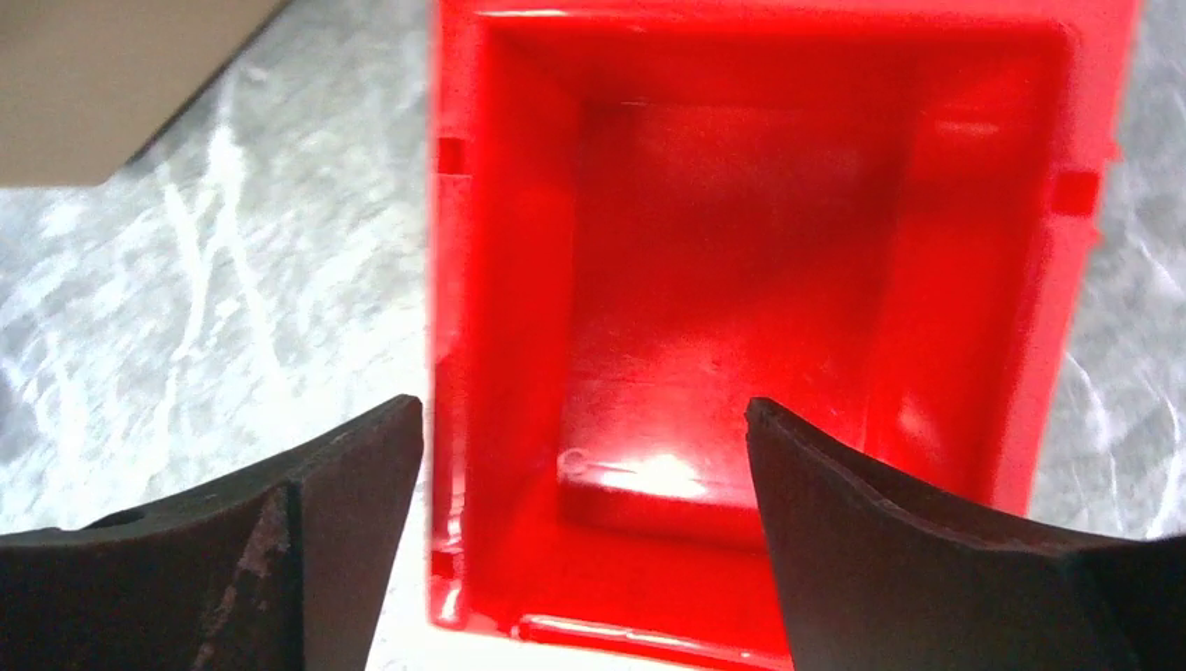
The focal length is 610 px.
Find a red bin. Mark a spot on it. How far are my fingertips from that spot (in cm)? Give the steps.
Where the fingertips would meet: at (580, 409), depth ≈ 14.9 cm
Red bin: at (768, 189), depth ≈ 18.2 cm
Forward = object depth - fingertip depth = 18.2 - 14.9 = 3.3 cm
Right of the fingertips ≈ 5.5 cm
Down from the fingertips ≈ -6.2 cm
Straight-line distance = √(forward² + right² + down²) = √(3.3² + 5.5² + (-6.2)²) = 8.9 cm
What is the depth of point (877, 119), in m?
0.17
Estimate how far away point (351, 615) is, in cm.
10.9
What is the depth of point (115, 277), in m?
0.23
